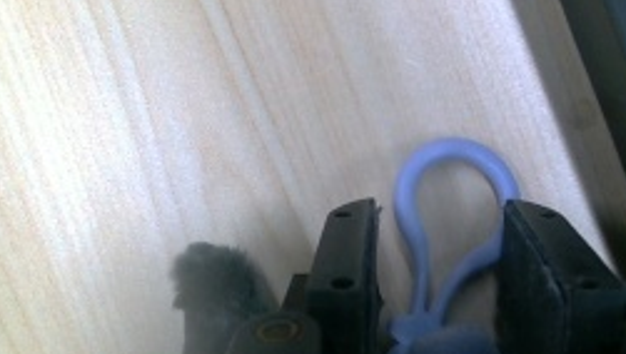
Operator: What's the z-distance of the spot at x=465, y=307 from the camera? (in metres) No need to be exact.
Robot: ~0.10 metres
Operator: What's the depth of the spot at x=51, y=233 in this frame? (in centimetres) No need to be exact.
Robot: ~14 centimetres
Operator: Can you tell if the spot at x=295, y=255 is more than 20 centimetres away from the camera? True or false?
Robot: false
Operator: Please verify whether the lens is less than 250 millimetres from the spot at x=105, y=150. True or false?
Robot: true
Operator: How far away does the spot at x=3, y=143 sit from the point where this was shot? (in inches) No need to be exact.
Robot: ~6 inches
